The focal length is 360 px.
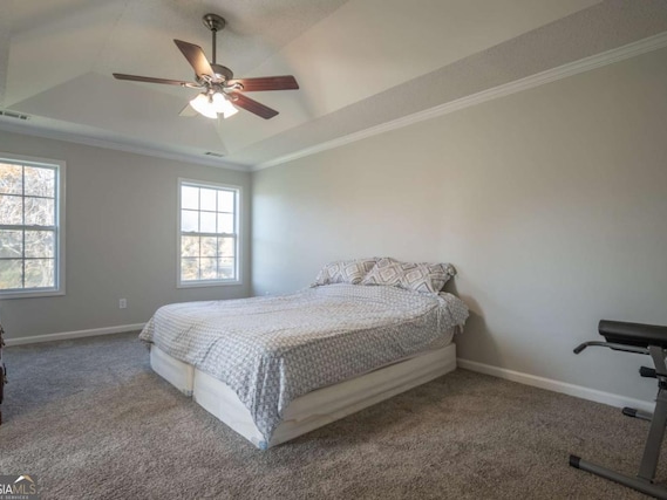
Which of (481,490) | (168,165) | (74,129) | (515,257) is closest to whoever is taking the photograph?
(481,490)

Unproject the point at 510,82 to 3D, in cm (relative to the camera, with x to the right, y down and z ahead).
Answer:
(146, -138, 294)

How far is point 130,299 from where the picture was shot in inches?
189

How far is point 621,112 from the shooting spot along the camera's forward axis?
249 cm

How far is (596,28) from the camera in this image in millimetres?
2227

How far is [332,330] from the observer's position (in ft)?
7.67

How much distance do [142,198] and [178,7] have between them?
2913 mm

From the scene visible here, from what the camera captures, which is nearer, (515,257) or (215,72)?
(215,72)

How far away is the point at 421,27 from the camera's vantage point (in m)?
2.48

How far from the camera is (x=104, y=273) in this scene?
4.59 m

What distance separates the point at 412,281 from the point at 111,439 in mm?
2519

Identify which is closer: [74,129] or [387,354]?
[387,354]

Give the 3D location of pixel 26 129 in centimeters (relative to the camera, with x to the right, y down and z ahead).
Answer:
(-339, -133, 402)

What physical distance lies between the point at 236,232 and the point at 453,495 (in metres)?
4.93

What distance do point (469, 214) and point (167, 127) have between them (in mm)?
3608

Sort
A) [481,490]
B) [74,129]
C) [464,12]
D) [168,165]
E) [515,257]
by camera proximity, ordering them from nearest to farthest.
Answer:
[481,490]
[464,12]
[515,257]
[74,129]
[168,165]

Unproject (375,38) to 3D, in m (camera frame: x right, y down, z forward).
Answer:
(0.31, -1.57, 2.66)

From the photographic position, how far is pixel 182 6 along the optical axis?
8.36ft

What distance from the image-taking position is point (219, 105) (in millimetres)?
2651

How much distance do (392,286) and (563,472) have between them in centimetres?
195

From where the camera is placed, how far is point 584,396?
2.65 metres

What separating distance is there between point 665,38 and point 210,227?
5308mm
